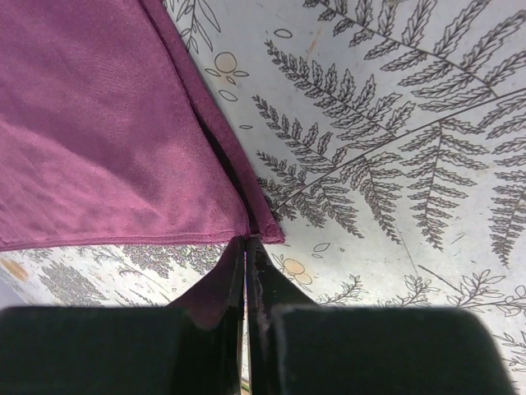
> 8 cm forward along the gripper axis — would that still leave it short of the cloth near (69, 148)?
No.
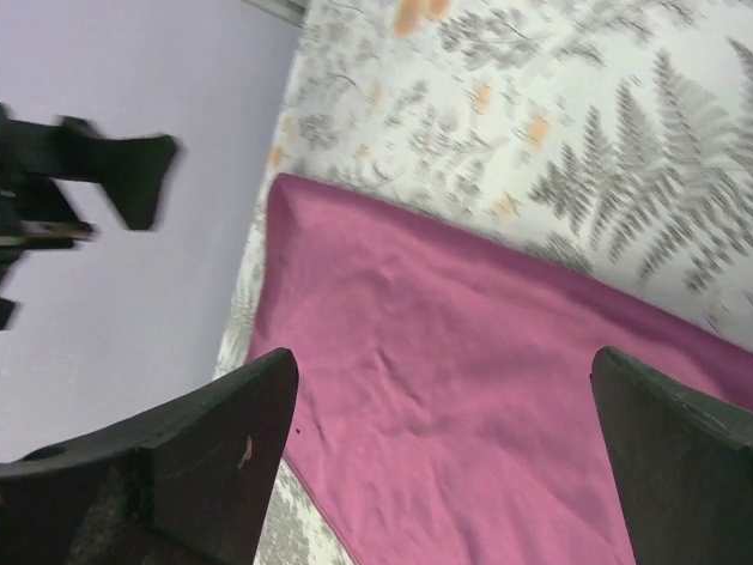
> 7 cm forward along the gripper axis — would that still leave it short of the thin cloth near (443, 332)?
Yes.
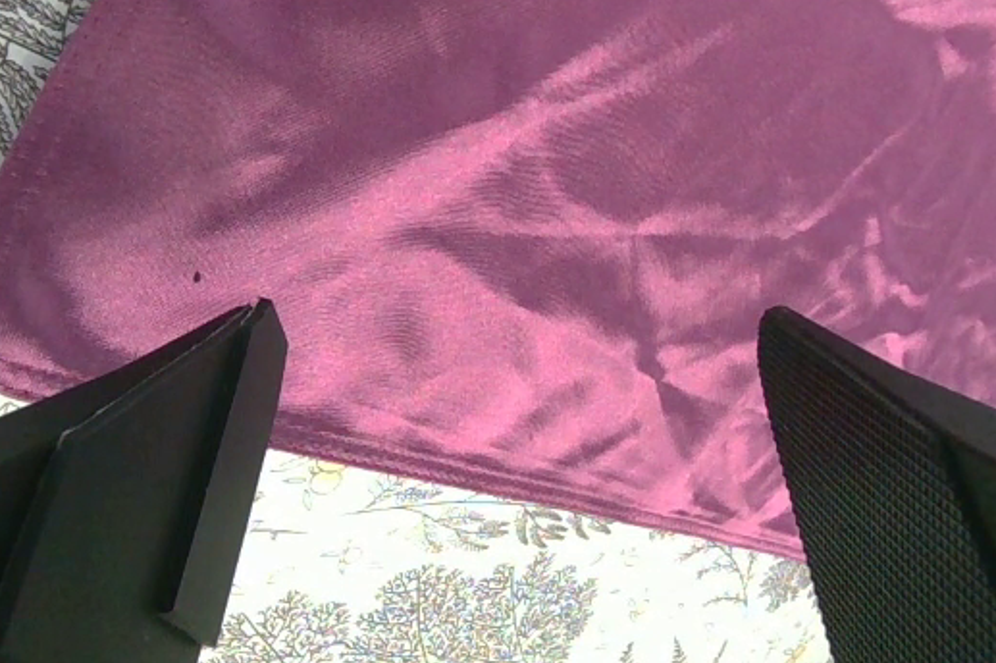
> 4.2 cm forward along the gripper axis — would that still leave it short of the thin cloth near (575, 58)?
Yes.
